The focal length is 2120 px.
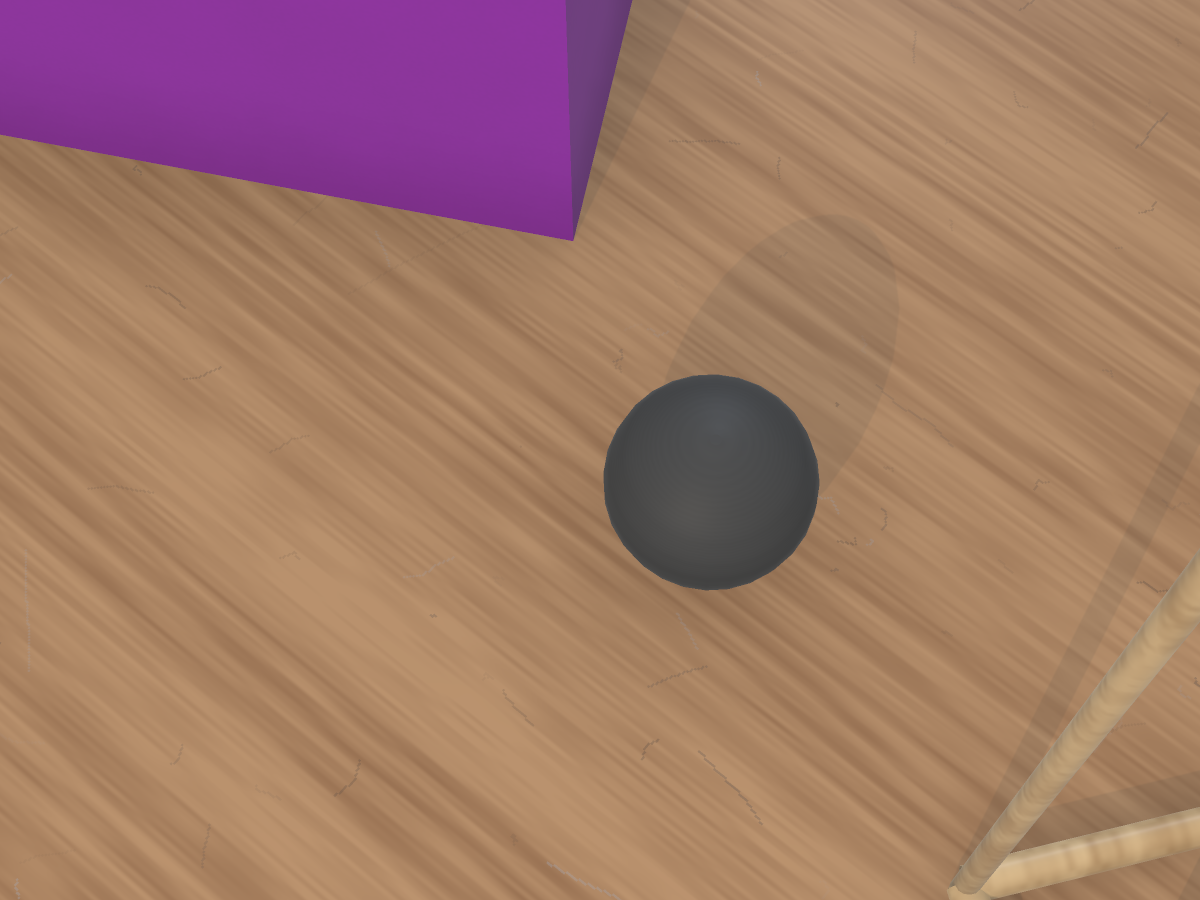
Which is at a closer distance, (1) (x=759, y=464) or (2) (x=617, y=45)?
(1) (x=759, y=464)

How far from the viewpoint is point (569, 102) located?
38.7cm

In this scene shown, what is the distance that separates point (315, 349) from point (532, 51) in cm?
8.5

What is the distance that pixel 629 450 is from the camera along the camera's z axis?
1.250 feet

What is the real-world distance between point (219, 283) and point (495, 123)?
7.2cm

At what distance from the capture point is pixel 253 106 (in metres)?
0.412

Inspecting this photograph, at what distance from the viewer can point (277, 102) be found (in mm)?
408

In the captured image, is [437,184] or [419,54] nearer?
[419,54]

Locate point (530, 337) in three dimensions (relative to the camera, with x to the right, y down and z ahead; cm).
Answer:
(-1.4, -2.3, 42.6)

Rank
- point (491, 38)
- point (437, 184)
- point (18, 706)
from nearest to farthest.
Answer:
point (491, 38) < point (18, 706) < point (437, 184)

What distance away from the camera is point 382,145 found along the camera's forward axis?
415mm

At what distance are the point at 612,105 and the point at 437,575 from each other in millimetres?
110

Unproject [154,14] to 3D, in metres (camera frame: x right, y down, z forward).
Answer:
(-0.081, -0.080, 0.388)

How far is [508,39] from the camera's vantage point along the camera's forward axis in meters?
0.371

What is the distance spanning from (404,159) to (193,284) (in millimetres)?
52

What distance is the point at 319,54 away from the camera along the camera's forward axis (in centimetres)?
38.9

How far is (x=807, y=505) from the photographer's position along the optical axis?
0.383 metres

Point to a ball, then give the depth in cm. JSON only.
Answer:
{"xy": [711, 482], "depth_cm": 37.3}
